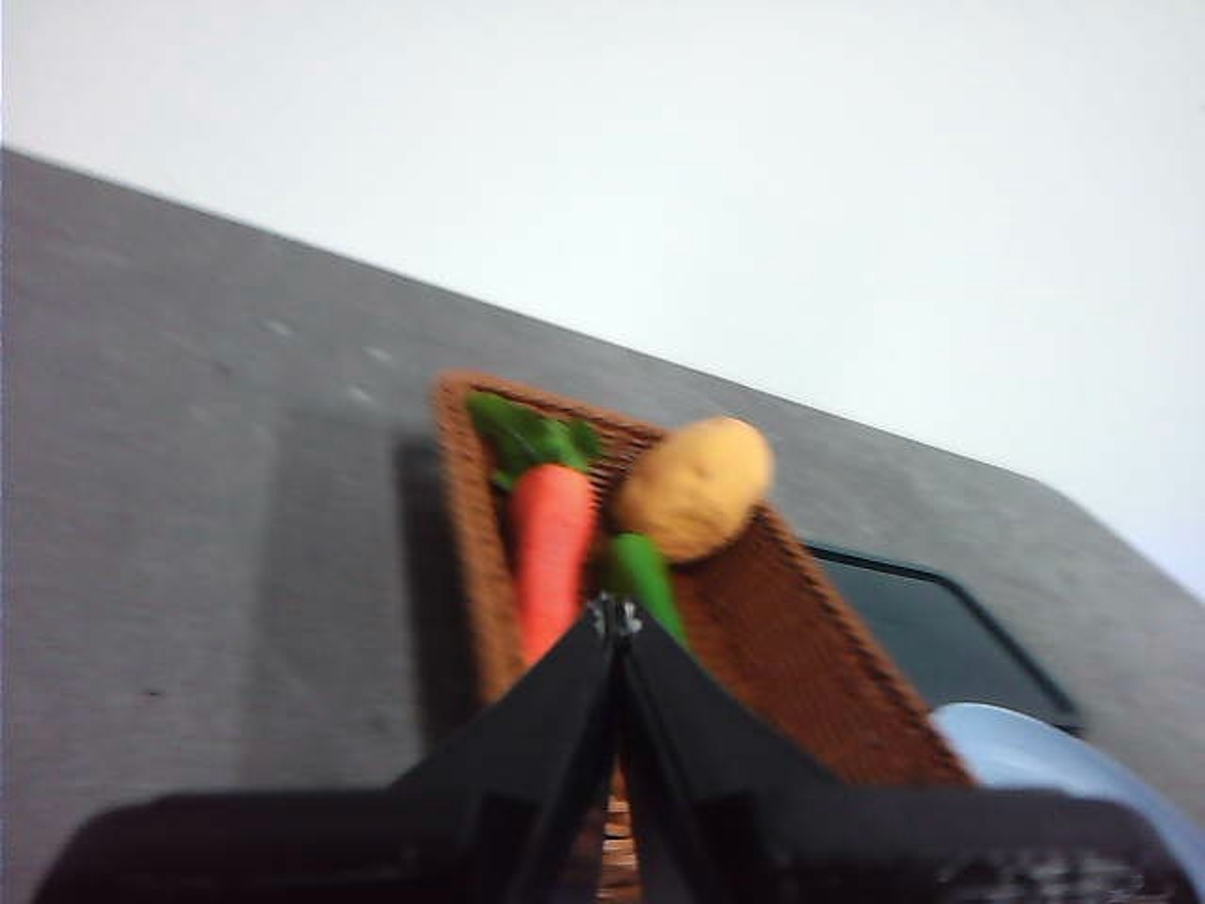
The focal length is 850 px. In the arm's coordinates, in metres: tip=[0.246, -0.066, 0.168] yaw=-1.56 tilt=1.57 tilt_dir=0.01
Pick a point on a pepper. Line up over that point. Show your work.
Pepper: at (644, 582)
Going straight down, the gripper lands: below the picture
Error right in the picture ≈ 0.059 m
Error up in the picture ≈ 0.220 m
Picture right, in the arm's axes = (cos(yaw), sin(yaw)) = (cos(-1.56), sin(-1.56)) = (0.011, -1.000)
Picture up, in the arm's axes = (-sin(yaw), cos(yaw)) = (1.000, 0.011)
Move = error right × picture right + error up × picture up = 0.059 × (0.011, -1.000) + 0.220 × (1.000, 0.011) = (0.221, -0.057) m
Target = tip + move = (0.246, -0.066) + (0.221, -0.057) = (0.467, -0.123) m
Length of the move = √(0.221² + (-0.057)²) = 0.228 m
Already lined up (within 0.02 m)? 0.228 ≥ 0.02, so no
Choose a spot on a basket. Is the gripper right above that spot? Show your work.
Basket: at (791, 660)
Going straight down, the gripper lands: below the picture
Error right in the picture ≈ 0.139 m
Error up in the picture ≈ 0.224 m
Picture right, in the arm's axes = (cos(yaw), sin(yaw)) = (cos(-1.56), sin(-1.56)) = (0.011, -1.000)
Picture up, in the arm's axes = (-sin(yaw), cos(yaw)) = (1.000, 0.011)
Move = error right × picture right + error up × picture up = 0.139 × (0.011, -1.000) + 0.224 × (1.000, 0.011) = (0.226, -0.137) m
Target = tip + move = (0.246, -0.066) + (0.226, -0.137) = (0.472, -0.203) m
Length of the move = √(0.226² + (-0.137)²) = 0.264 m
Lined up (within 0.02 m)? 0.264 ≥ 0.02, so no
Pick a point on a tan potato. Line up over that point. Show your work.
Tan potato: at (697, 488)
Going straight down, the gripper lands: below the picture
Error right in the picture ≈ 0.078 m
Error up in the picture ≈ 0.287 m
Picture right, in the arm's axes = (cos(yaw), sin(yaw)) = (cos(-1.56), sin(-1.56)) = (0.011, -1.000)
Picture up, in the arm's axes = (-sin(yaw), cos(yaw)) = (1.000, 0.011)
Move = error right × picture right + error up × picture up = 0.078 × (0.011, -1.000) + 0.287 × (1.000, 0.011) = (0.288, -0.075) m
Target = tip + move = (0.246, -0.066) + (0.288, -0.075) = (0.534, -0.141) m
Length of the move = √(0.288² + (-0.075)²) = 0.298 m
Already lined up (within 0.02 m)? 0.298 ≥ 0.02, so no
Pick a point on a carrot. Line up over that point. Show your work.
Carrot: at (552, 560)
Going straight down, the gripper lands: below the picture
Error right in the picture ≈ 0.016 m
Error up in the picture ≈ 0.208 m
Picture right, in the arm's axes = (cos(yaw), sin(yaw)) = (cos(-1.56), sin(-1.56)) = (0.011, -1.000)
Picture up, in the arm's axes = (-sin(yaw), cos(yaw)) = (1.000, 0.011)
Move = error right × picture right + error up × picture up = 0.016 × (0.011, -1.000) + 0.208 × (1.000, 0.011) = (0.208, -0.014) m
Target = tip + move = (0.246, -0.066) + (0.208, -0.014) = (0.454, -0.080) m
Length of the move = √(0.208² + (-0.014)²) = 0.208 m
Already lined up (within 0.02 m)? 0.208 ≥ 0.02, so no
